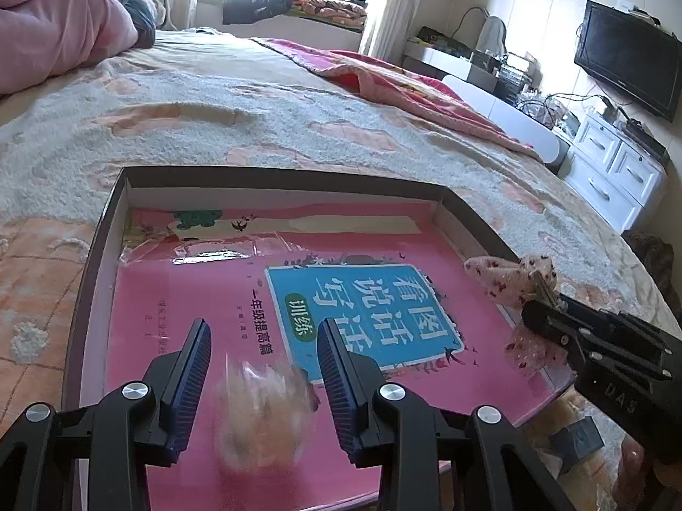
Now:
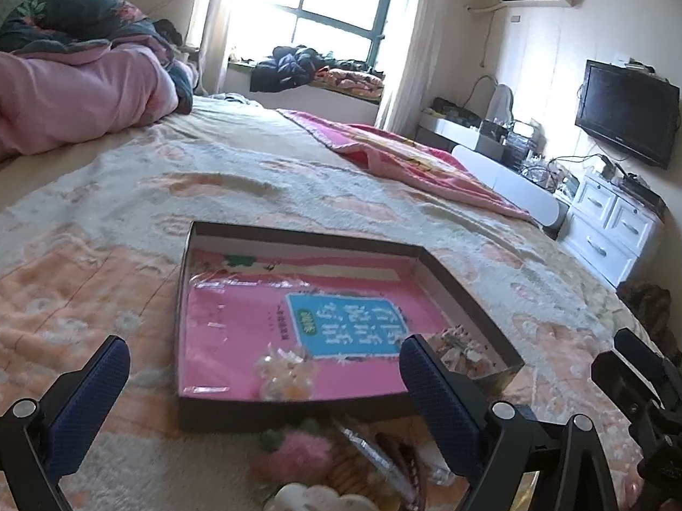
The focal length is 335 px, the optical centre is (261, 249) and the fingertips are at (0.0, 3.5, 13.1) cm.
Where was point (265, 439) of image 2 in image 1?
out of view
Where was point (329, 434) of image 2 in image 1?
out of view
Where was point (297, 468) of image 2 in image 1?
out of view
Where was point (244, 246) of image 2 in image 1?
[203, 197]
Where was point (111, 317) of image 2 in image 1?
[7, 335]
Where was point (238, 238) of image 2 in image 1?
[194, 186]
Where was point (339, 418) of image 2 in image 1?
out of view
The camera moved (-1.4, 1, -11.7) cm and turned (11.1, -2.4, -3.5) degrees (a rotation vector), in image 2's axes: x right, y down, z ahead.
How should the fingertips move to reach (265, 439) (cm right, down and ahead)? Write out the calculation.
Same point in image 1: out of view, so can't triangulate
Estimated depth ≈ 16.0 cm
Right of the camera ≈ 0.2 cm
Down from the camera ≈ 10.3 cm
Offset = (right, down, depth) - fingertips = (0.2, 10.3, 16.0) - (0.0, 3.5, 13.1) = (0.2, 6.8, 2.9) cm
Between the fingers? no
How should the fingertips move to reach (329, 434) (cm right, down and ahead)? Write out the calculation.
Same point in image 1: out of view, so can't triangulate
Estimated depth ≈ 17.0 cm
Right of the camera ≈ 3.9 cm
Down from the camera ≈ 10.8 cm
Offset = (right, down, depth) - fingertips = (3.9, 10.8, 17.0) - (0.0, 3.5, 13.1) = (3.9, 7.3, 3.9) cm
Between the fingers? no
